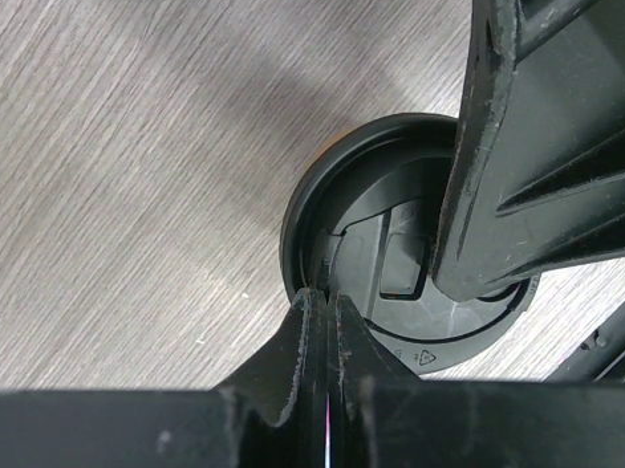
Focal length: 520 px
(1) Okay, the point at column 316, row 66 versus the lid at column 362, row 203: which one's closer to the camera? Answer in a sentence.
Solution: That would be the lid at column 362, row 203.
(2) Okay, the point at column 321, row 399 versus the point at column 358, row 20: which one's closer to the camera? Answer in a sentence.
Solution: That would be the point at column 321, row 399.
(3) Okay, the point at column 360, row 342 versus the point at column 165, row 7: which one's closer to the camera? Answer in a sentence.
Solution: That would be the point at column 360, row 342.
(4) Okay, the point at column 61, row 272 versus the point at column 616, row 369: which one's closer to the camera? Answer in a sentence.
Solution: That would be the point at column 61, row 272.
